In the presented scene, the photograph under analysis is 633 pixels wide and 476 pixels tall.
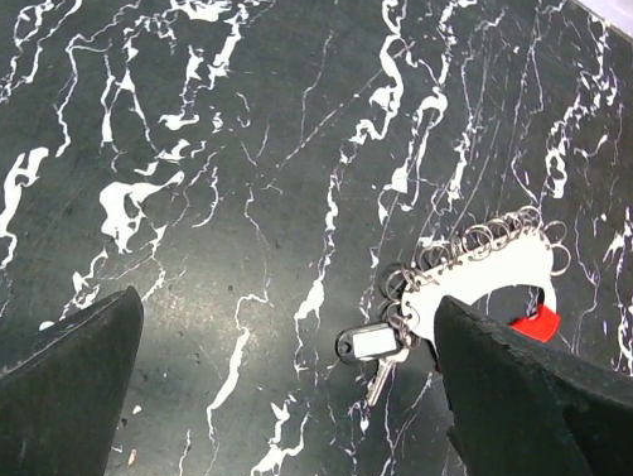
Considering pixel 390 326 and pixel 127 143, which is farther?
pixel 390 326

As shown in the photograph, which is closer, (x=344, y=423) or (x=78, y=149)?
(x=78, y=149)

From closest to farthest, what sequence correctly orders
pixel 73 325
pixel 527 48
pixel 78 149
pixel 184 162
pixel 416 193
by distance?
pixel 73 325, pixel 78 149, pixel 184 162, pixel 416 193, pixel 527 48

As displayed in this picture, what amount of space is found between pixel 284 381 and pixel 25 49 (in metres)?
0.238

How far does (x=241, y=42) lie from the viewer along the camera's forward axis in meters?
0.319

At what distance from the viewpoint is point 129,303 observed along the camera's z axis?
0.136 meters

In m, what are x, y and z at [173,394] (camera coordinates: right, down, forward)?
(-0.078, 0.086, 0.266)

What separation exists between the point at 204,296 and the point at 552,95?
1.147 ft

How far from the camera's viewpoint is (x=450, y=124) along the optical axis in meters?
0.383

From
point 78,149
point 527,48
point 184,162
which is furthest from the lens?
point 527,48

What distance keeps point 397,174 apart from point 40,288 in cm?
23.7

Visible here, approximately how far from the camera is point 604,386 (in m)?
0.080

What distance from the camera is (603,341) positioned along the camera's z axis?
41.3 cm

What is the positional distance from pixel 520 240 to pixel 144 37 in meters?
0.303

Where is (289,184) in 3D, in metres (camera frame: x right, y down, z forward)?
(-0.018, -0.034, 0.317)

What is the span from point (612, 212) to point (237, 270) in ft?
1.132

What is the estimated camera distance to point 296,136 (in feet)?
1.066

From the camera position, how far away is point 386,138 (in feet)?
1.166

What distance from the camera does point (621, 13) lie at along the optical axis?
1.628ft

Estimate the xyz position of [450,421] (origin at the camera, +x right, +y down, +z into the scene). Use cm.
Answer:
(9.1, 12.4, 33.8)

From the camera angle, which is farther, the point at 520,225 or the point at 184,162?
the point at 520,225

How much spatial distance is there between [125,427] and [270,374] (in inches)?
3.32

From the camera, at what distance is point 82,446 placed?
106mm
